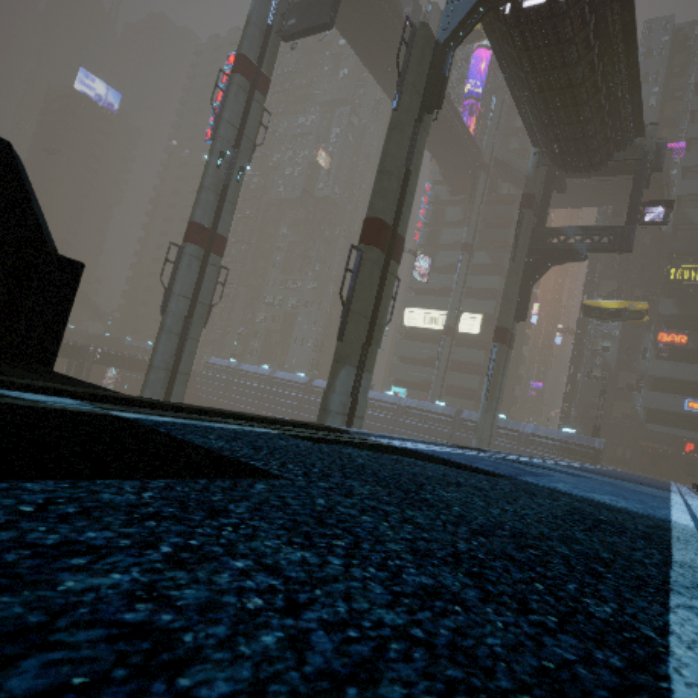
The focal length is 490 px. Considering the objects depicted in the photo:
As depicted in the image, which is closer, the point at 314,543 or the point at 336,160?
the point at 314,543

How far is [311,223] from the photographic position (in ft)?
249

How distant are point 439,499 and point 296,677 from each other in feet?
6.33

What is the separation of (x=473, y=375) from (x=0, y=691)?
57363 mm

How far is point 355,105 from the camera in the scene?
79839 millimetres

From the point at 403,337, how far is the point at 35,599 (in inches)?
2689

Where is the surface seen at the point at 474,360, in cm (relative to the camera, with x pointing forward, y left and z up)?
(5619, -1469, -135)

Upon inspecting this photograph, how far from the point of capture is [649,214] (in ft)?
93.7

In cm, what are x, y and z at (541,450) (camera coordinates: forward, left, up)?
(4040, -1625, -854)

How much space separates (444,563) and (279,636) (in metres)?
0.72

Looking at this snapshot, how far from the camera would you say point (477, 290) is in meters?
59.1

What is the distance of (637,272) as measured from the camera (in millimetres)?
49528

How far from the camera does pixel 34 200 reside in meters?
4.97

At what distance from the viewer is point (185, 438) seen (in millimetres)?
2611

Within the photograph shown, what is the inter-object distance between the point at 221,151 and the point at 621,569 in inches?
1019

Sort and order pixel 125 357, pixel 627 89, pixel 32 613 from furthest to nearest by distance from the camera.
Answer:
pixel 125 357 → pixel 627 89 → pixel 32 613

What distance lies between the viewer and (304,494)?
1.87 meters

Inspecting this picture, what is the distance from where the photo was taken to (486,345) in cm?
5712

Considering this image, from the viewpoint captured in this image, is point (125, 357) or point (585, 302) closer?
point (585, 302)

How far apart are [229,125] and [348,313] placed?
13561 millimetres

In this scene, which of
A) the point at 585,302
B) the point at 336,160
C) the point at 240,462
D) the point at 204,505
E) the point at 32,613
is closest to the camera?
the point at 32,613

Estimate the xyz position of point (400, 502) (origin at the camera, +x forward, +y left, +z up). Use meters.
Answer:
(2.16, -0.23, -0.68)

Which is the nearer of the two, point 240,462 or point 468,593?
point 468,593
